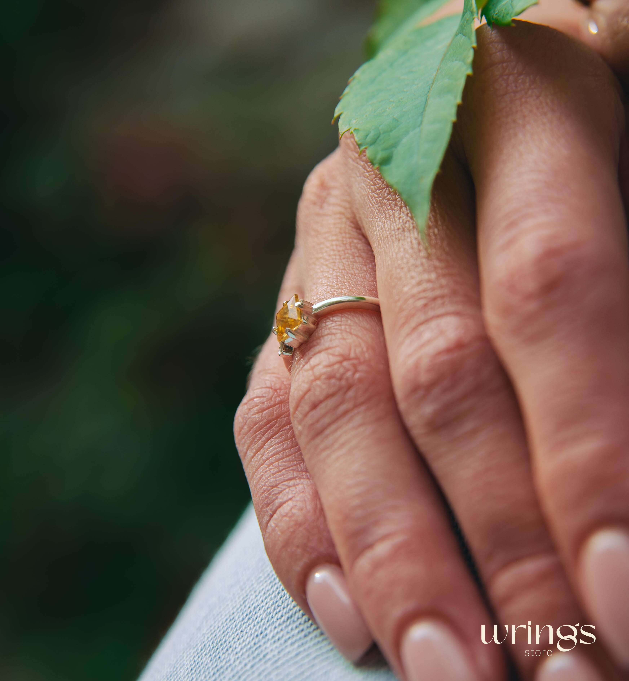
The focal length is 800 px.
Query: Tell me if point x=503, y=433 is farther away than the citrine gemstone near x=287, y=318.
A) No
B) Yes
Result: A)
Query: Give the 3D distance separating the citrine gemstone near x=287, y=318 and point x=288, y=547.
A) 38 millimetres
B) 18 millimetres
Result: A)
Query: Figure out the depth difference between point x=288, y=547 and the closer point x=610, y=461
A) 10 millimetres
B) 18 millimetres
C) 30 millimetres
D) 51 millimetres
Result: C)
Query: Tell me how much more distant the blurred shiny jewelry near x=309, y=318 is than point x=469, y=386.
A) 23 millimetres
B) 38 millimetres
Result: A)
